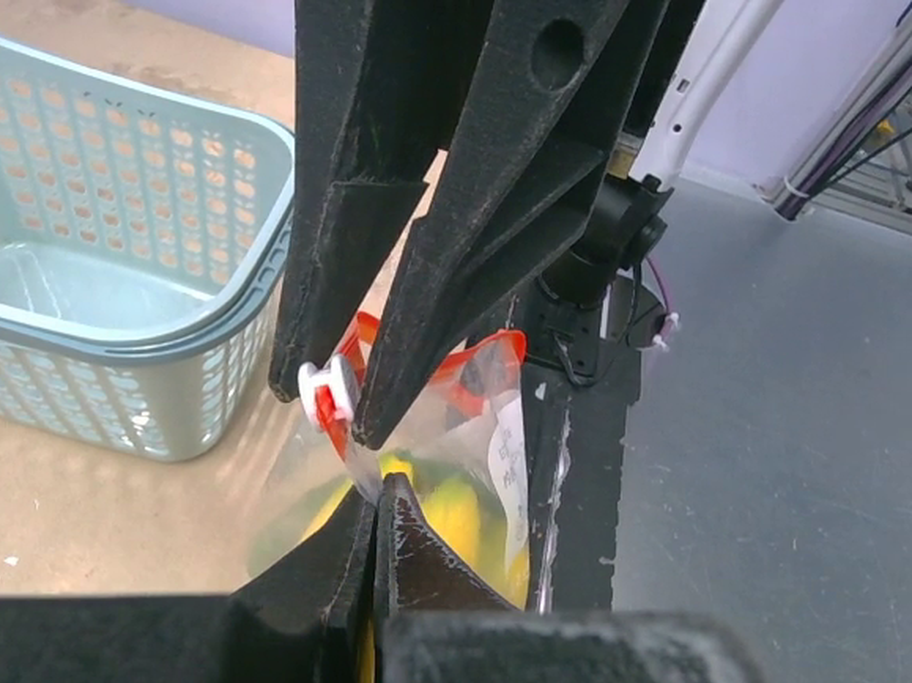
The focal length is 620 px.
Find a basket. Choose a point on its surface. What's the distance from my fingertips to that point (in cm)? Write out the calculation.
Where the fingertips would meet: at (381, 486), depth ≈ 14.8 cm
Basket: at (98, 216), depth ≈ 46.6 cm
Forward = object depth - fingertip depth = 46.6 - 14.8 = 31.8 cm
Right of the fingertips ≈ -23.5 cm
Down from the fingertips ≈ -15.3 cm
Straight-line distance = sqrt(forward^2 + right^2 + down^2) = sqrt(31.8^2 + (-23.5)^2 + (-15.3)^2) = 42.4 cm
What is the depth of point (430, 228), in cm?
10.6
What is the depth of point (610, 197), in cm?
45.8
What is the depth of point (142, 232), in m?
0.47
